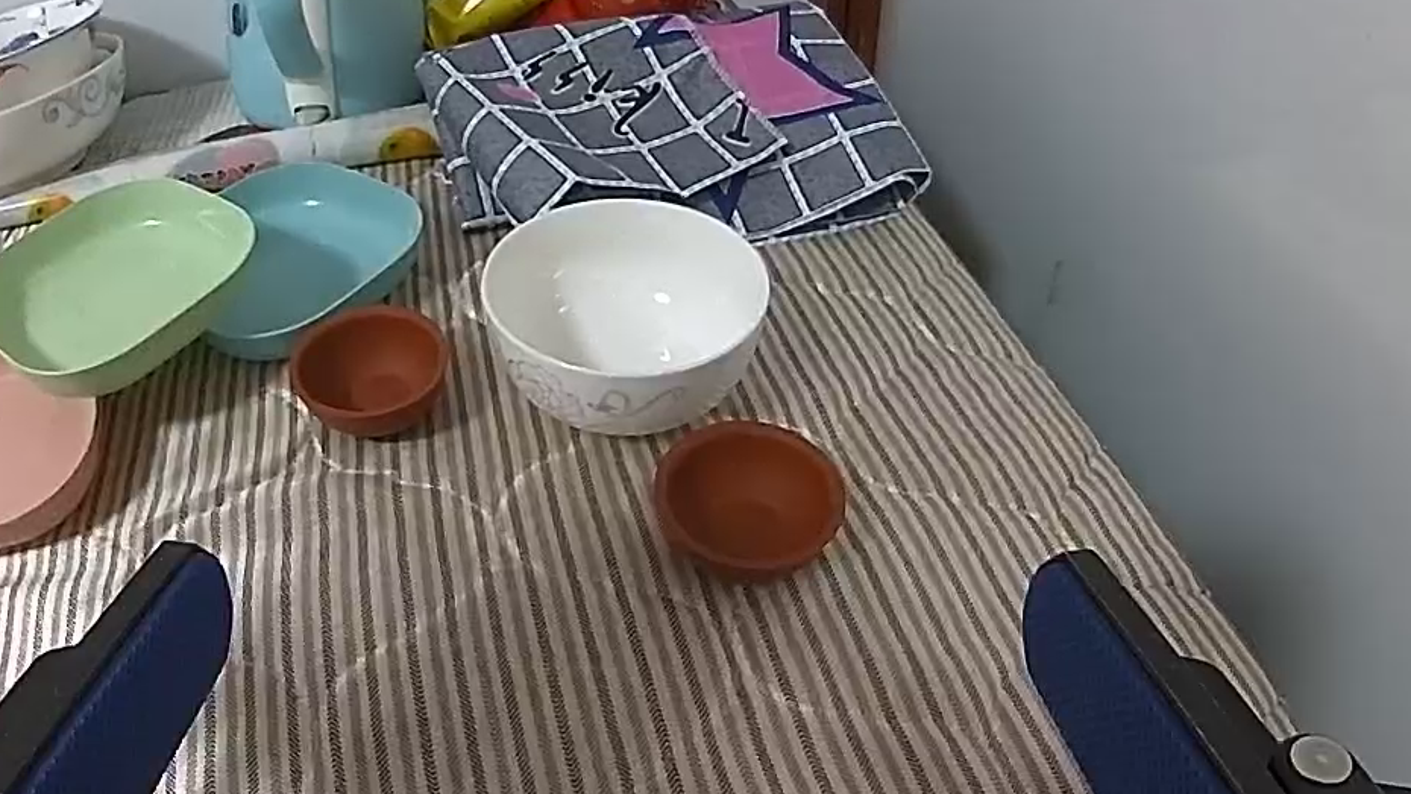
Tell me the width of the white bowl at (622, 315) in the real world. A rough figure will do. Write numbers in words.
One hundred eighteen millimetres.
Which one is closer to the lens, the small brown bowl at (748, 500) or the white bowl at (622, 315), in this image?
The small brown bowl.
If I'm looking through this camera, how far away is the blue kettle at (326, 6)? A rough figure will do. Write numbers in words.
Five hundred fifty-seven millimetres.
